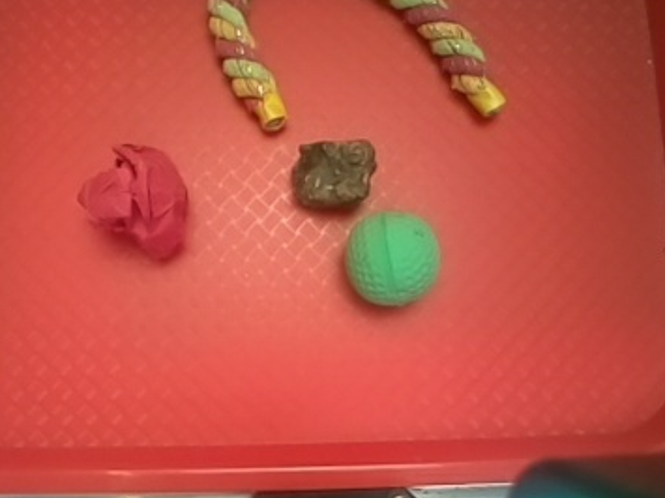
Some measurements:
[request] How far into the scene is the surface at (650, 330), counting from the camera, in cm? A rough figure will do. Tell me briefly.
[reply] Estimated at 29 cm.
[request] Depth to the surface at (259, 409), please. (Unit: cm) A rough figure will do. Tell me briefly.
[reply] 27 cm or so.
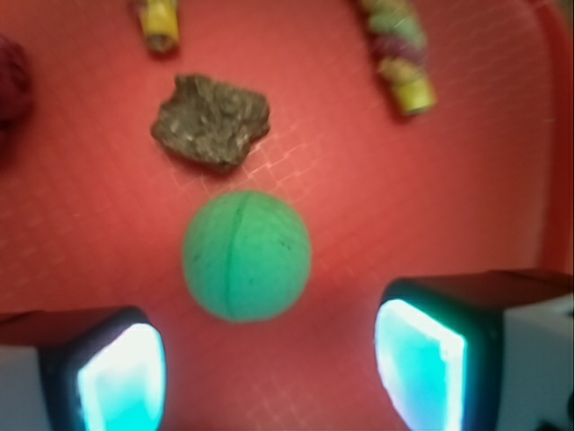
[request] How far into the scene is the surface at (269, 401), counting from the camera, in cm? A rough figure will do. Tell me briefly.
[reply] Estimated at 11 cm.
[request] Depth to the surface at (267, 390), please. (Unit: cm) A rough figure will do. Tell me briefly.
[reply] 11 cm or so.
